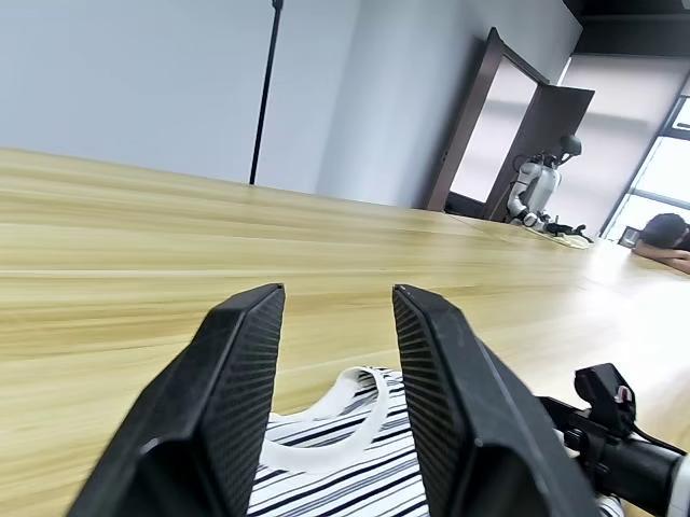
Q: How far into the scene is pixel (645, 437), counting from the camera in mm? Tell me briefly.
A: Maybe 274 mm.
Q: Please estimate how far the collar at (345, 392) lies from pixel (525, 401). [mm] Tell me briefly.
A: My estimate is 277 mm.
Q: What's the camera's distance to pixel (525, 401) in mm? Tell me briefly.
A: It's 58 mm away.
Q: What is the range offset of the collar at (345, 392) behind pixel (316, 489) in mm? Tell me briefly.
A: 86 mm, approximately.
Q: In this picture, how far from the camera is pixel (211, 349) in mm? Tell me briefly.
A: Around 63 mm.
